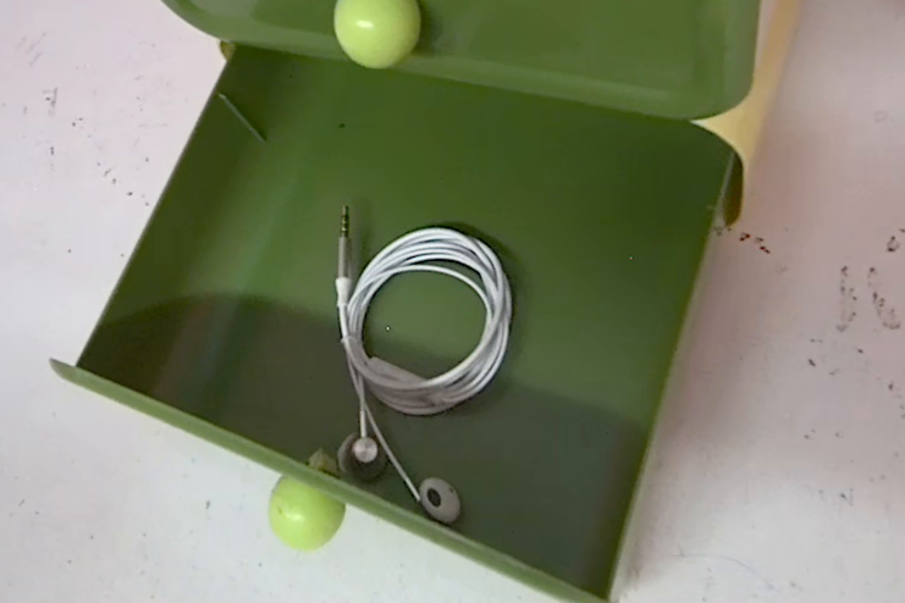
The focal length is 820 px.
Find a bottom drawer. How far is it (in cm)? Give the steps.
Pixel: (588, 191)
Endpoints: (178, 164), (664, 377)
Size in the image = √((664 - 178)² + (377 - 164)²) = 531 px
Real size ≈ 19.6 cm
Depth = focal length · real size / size in the image = 820 · 19.6 / 531 = 30.3 cm
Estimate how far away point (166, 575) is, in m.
0.31
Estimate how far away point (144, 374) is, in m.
0.31
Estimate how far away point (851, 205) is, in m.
0.29
